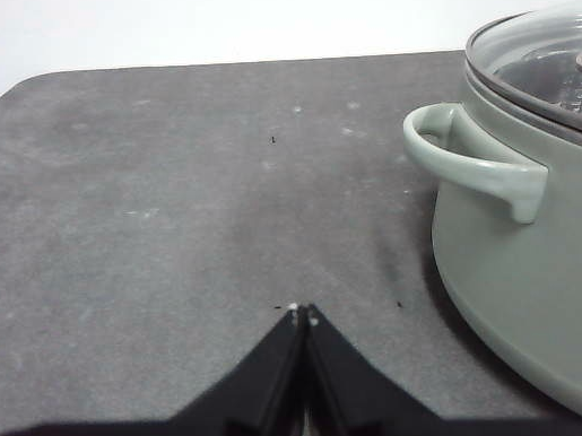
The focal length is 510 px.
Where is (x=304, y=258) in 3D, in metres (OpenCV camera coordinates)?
(0.009, 0.027, 0.349)

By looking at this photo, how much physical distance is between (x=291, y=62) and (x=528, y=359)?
23.21 inches

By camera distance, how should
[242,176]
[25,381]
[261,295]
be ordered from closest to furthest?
[25,381] → [261,295] → [242,176]

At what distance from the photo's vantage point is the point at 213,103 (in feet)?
1.995

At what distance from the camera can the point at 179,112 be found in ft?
1.931

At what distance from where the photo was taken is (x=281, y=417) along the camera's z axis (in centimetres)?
9.2

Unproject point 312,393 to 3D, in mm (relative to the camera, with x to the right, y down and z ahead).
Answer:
(4, 36, 106)

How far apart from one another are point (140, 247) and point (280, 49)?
462mm

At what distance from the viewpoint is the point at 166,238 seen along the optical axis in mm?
377

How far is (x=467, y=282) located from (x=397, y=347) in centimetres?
5.7

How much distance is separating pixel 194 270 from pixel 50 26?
539mm

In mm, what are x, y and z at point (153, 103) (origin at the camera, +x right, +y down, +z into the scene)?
(-164, -137, 618)

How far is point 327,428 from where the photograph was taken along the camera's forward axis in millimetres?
92

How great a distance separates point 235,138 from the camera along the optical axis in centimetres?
52.3

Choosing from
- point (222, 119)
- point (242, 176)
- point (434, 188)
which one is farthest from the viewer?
point (222, 119)

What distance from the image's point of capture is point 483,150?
0.215 metres

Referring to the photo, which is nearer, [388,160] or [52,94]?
[388,160]

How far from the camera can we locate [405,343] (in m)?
0.280

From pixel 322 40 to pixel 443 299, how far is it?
52.5 cm

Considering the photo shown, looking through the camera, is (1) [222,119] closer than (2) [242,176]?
No

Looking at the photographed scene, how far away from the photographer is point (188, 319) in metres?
0.306

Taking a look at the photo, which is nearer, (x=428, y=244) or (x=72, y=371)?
(x=72, y=371)

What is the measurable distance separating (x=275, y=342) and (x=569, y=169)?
0.135m
